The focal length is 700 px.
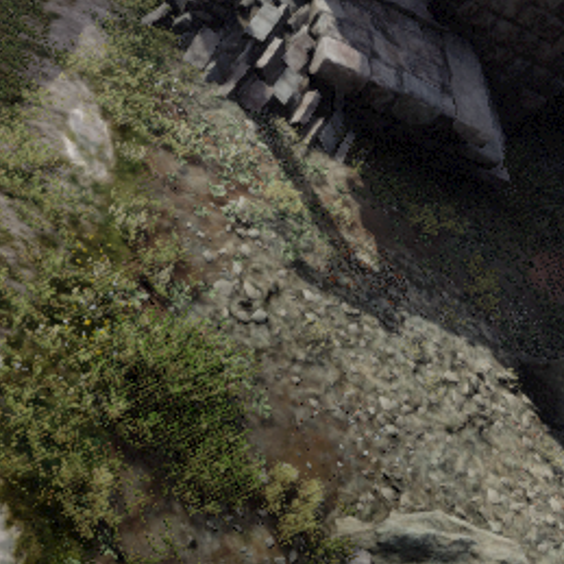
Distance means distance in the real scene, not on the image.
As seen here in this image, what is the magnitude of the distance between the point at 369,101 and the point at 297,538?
26.0 ft

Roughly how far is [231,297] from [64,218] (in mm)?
2271

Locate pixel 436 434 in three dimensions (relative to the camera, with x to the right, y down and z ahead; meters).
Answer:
(1.97, 2.06, 9.42)

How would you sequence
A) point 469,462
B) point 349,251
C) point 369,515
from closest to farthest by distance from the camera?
1. point 369,515
2. point 469,462
3. point 349,251

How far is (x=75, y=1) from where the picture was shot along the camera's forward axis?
35.2 feet

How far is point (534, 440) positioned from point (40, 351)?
24.1ft

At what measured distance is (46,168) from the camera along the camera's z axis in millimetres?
8326

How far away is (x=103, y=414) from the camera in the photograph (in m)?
6.69

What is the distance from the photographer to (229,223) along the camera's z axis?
9743 millimetres

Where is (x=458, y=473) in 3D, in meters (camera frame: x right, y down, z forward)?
(2.21, 2.52, 9.18)

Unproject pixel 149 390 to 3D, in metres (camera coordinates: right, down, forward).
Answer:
(-1.35, 1.12, 6.87)

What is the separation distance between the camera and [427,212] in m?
12.6

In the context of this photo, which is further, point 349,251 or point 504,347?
point 504,347

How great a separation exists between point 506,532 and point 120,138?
23.4 ft

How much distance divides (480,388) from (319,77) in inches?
217

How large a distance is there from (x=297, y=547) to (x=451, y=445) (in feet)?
10.5

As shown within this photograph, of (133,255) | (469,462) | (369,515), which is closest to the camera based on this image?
(369,515)

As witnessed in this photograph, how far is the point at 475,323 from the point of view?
11596mm

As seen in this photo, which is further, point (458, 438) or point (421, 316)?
point (421, 316)

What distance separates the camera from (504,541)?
7.45 meters

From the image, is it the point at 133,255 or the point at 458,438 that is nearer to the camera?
the point at 133,255

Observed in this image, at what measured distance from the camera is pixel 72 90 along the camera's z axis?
945 centimetres

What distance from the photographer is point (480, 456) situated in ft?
31.7
